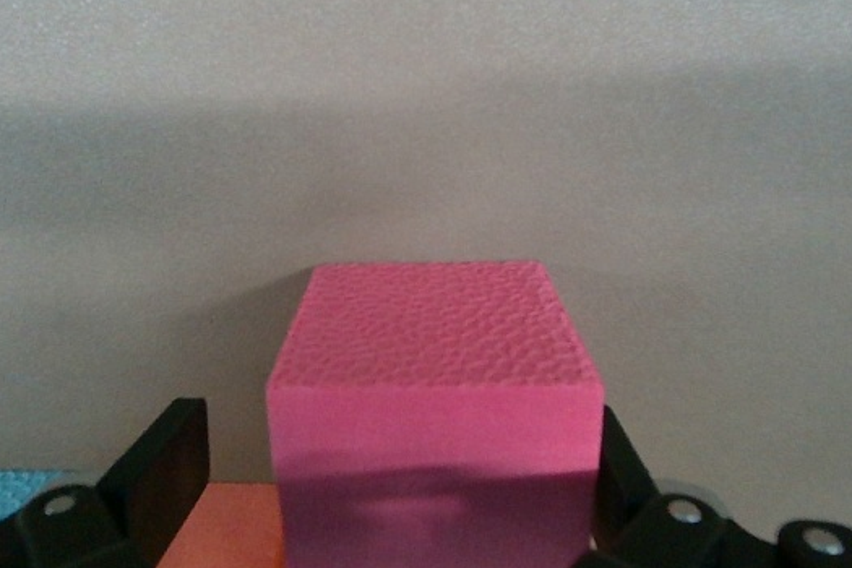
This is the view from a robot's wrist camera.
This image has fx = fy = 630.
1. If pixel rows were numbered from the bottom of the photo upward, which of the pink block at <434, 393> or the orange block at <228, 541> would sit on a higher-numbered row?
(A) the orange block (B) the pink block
(B) the pink block
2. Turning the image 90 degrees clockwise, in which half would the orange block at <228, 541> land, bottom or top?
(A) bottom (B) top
(B) top
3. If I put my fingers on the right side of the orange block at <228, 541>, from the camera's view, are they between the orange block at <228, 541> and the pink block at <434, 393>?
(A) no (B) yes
(B) yes
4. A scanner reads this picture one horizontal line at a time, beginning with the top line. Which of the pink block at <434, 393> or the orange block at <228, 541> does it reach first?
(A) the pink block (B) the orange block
(A) the pink block
